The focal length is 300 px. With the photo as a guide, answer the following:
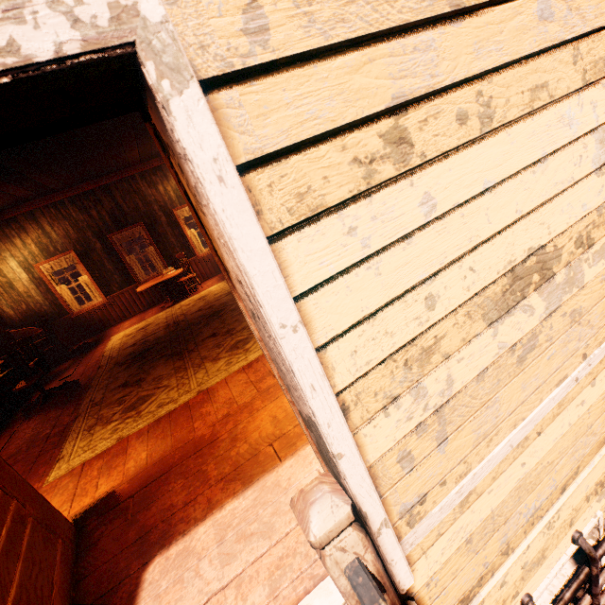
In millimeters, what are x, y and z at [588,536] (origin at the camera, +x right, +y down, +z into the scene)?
(2635, 2156, 2787)

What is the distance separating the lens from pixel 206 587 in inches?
69.1

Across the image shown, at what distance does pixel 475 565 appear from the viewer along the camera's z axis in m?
1.91

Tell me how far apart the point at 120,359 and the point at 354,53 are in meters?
6.58

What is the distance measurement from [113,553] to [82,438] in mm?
2119

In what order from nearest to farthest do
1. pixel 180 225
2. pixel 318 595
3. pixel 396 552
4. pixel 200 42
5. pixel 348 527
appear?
pixel 200 42
pixel 348 527
pixel 396 552
pixel 318 595
pixel 180 225

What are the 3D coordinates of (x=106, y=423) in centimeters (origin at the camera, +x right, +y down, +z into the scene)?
(-254, 156, 391)

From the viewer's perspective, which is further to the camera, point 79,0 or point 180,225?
point 180,225

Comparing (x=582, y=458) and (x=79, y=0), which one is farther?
(x=582, y=458)

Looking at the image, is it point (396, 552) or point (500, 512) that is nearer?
point (396, 552)

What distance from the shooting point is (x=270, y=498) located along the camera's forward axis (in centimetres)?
211

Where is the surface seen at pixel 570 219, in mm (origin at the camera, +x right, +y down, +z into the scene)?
(1447, -446, 1633)

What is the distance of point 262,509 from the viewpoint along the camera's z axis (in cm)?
205

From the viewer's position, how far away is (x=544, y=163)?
1.47 meters

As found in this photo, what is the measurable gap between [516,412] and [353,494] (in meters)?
1.25

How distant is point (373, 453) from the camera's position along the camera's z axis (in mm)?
1314

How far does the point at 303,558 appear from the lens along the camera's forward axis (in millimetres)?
1699

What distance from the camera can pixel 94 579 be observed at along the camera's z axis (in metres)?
2.06

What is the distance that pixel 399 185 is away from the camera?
113 centimetres

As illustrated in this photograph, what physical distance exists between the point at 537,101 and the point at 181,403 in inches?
158

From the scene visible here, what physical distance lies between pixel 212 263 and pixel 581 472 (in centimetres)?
1001

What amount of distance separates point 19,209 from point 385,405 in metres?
10.8

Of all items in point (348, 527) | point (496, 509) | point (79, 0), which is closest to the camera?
point (79, 0)
